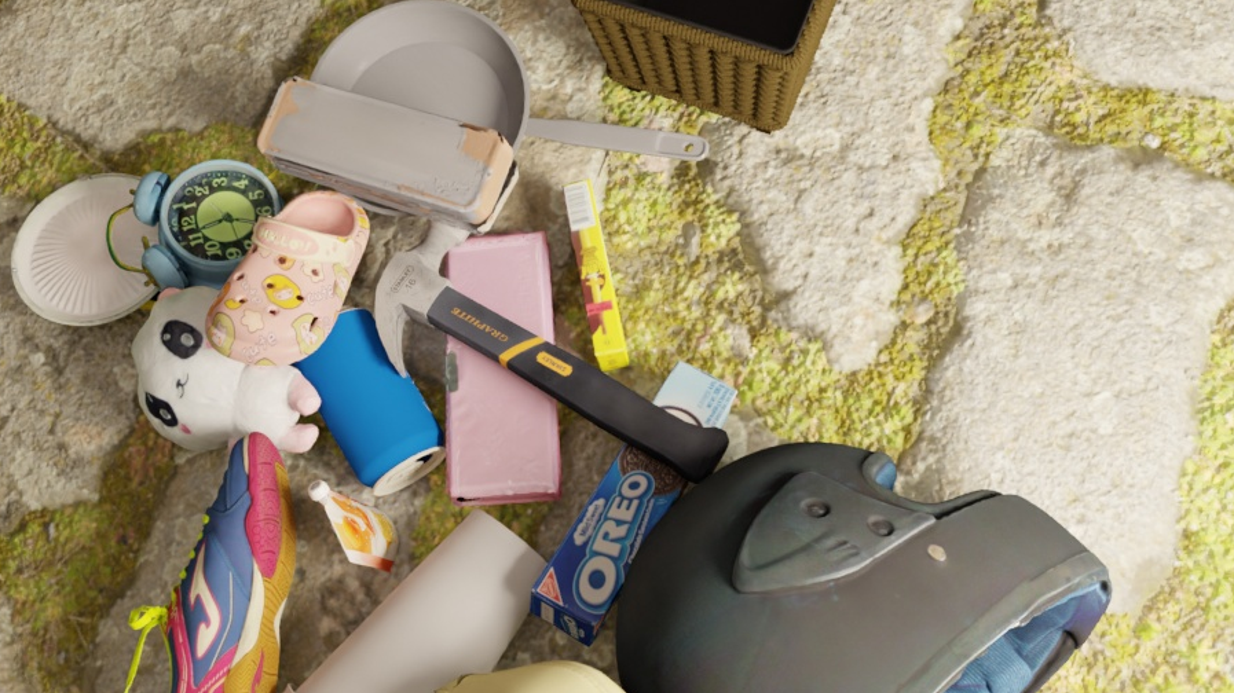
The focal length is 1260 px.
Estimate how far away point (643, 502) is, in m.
0.933
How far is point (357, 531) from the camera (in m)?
0.973
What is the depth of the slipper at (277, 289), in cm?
100.0
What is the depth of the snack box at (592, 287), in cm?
103.6
